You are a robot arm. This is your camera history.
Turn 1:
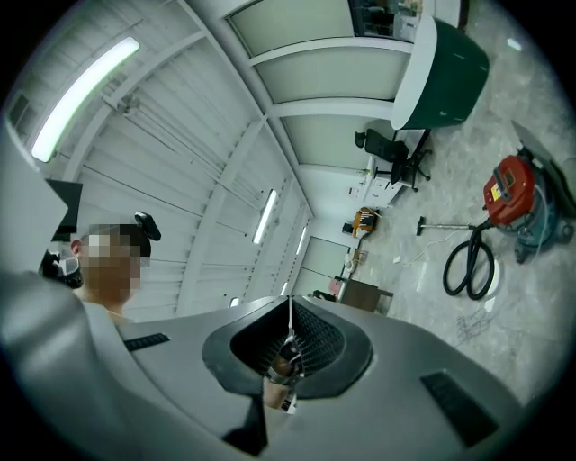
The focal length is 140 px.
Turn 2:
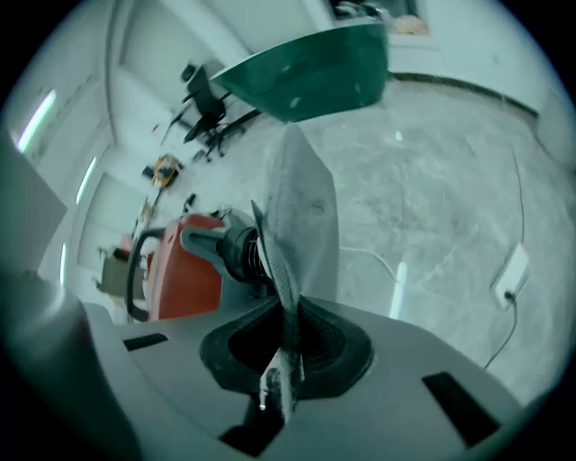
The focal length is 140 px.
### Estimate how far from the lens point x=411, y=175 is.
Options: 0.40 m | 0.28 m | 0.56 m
0.40 m

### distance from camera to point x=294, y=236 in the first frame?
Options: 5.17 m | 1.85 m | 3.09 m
5.17 m

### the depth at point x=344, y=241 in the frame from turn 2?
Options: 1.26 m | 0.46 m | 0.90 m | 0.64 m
0.46 m

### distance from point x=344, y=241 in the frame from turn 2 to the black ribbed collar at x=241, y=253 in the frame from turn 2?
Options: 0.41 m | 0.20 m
0.41 m

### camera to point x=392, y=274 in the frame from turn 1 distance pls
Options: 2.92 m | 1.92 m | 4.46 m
1.92 m

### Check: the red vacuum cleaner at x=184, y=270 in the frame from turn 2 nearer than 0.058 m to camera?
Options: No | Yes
No

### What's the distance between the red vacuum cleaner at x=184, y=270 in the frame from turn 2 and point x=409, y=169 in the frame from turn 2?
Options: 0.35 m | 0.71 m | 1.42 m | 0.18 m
0.71 m

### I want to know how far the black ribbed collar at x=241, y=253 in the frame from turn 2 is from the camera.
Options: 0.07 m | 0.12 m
0.12 m

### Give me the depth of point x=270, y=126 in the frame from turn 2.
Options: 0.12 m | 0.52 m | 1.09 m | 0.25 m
1.09 m

